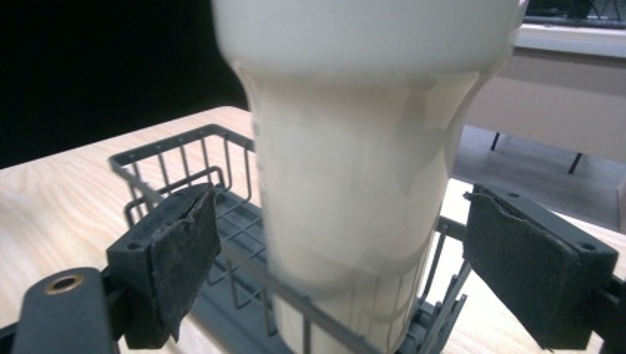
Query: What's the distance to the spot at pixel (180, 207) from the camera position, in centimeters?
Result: 8.2 centimeters
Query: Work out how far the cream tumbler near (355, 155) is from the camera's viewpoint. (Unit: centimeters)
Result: 9.7 centimeters
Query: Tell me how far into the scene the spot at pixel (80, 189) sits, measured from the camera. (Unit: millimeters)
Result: 375 millimeters
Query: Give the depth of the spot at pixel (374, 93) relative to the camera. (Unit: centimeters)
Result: 8.4 centimeters
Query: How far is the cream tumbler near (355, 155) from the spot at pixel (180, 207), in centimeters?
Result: 5.1 centimeters
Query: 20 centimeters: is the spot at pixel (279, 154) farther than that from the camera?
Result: no
